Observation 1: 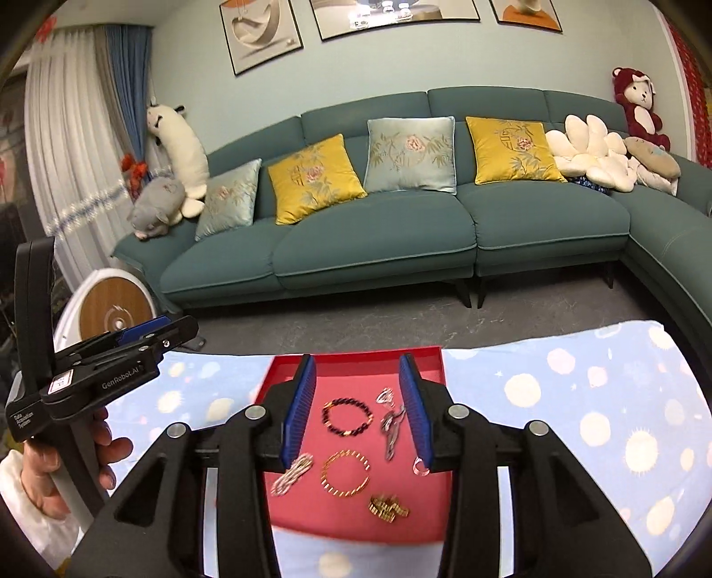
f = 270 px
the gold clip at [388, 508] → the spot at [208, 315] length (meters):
1.496
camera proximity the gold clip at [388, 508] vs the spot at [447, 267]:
gold clip at [388, 508]
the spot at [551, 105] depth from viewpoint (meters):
0.964
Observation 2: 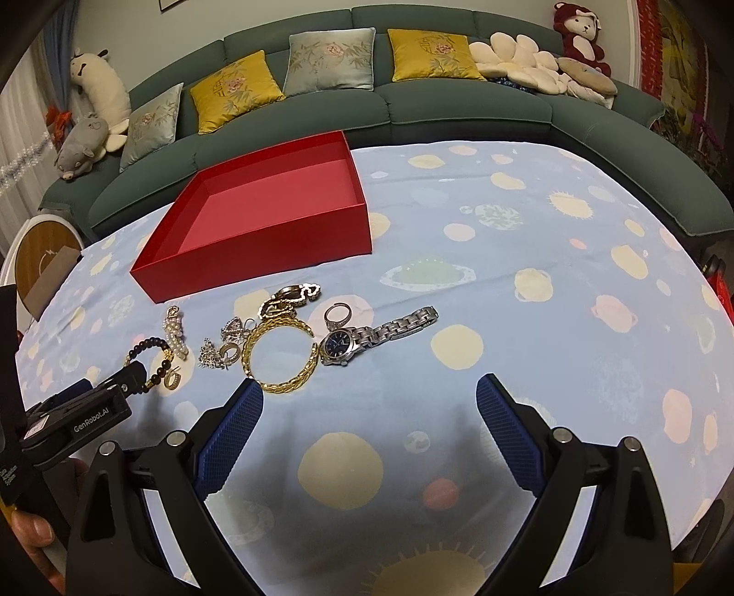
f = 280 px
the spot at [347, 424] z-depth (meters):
0.151
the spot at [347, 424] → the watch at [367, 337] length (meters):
0.057
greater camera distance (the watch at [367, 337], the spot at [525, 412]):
watch at [367, 337]
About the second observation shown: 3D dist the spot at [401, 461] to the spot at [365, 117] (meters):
0.947
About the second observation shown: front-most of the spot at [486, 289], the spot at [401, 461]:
spot at [401, 461]
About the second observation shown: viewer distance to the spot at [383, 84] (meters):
1.018
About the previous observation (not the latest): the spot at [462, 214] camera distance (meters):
0.842
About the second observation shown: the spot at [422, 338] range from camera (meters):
0.183
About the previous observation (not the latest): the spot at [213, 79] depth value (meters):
1.256
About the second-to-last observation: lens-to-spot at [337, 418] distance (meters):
0.327
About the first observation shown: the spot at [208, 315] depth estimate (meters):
1.413
